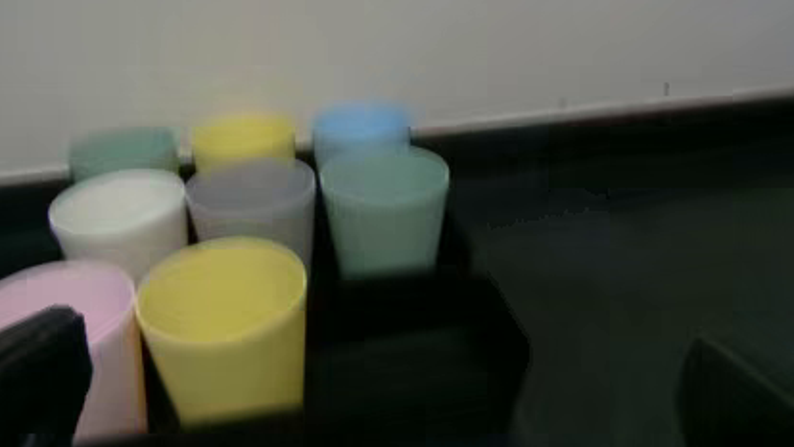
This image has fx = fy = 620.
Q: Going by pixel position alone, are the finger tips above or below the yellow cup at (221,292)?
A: Below.
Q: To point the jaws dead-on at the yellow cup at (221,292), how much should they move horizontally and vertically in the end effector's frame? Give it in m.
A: Left: 0.075 m / down: 0.119 m.
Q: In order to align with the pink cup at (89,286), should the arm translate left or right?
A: Left.
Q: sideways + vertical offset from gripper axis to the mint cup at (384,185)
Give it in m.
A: Right: 0.003 m / down: 0.114 m.
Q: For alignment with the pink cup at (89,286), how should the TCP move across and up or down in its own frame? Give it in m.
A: Left: 0.134 m / down: 0.107 m.
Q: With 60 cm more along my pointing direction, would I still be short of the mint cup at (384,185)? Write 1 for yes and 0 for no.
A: 0
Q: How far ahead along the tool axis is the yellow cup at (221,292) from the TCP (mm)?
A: Roughly 172 mm.
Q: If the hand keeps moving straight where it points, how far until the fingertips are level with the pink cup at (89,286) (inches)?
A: Roughly 6.2 in.
